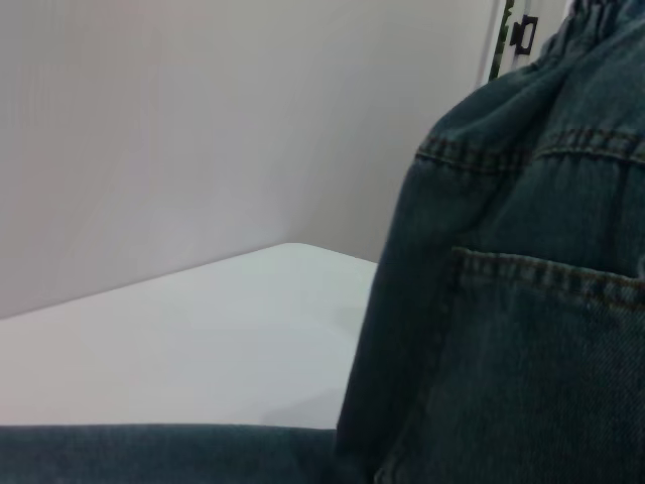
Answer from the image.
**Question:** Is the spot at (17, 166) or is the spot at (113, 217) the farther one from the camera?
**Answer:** The spot at (113, 217).

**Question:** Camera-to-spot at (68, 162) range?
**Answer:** I'd say 42.9 cm.

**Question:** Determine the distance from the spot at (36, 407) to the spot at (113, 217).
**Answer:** About 19.0 cm.

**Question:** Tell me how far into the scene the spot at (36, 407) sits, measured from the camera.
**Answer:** Approximately 32.0 cm.

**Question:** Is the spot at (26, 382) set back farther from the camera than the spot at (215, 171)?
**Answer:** No

